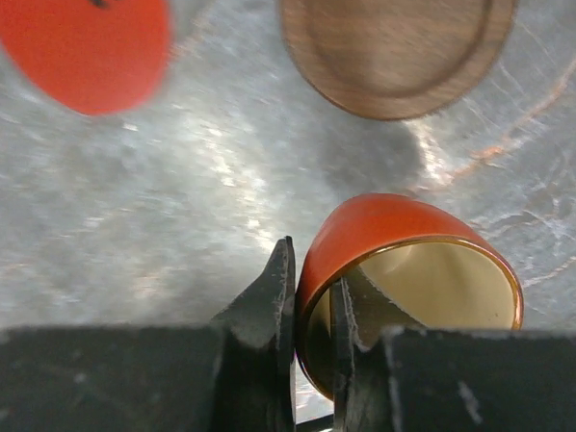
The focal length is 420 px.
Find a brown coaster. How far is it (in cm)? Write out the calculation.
Location: (396, 33)
Endpoints: (288, 44), (501, 44)
Span in pixels = 501 − 288 = 213 px
Real span ≈ 8.2 cm
Distance from the camera = focal length × real span / span in pixels = 420 × 8.2 / 213 = 16.2 cm
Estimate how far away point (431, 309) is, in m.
0.137
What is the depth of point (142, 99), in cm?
18.0
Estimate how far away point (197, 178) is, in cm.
19.3
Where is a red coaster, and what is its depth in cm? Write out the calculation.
Location: (78, 20)
Endpoints: (1, 42), (169, 42)
Span in pixels = 169 − 1 = 168 px
Real span ≈ 7.2 cm
Distance from the camera = focal length × real span / span in pixels = 420 × 7.2 / 168 = 18.0 cm
